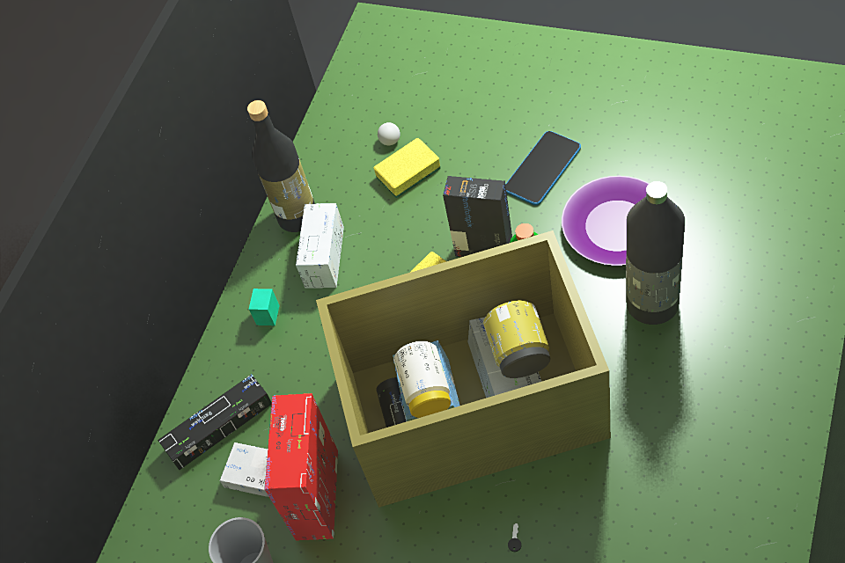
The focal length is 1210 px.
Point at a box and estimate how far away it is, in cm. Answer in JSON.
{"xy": [302, 467], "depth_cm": 172.6}
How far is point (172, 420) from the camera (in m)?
2.029
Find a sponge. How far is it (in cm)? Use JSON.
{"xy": [407, 167], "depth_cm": 221.6}
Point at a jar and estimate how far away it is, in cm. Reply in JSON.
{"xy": [422, 378], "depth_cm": 179.2}
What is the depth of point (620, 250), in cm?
208.6
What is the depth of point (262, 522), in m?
1.905
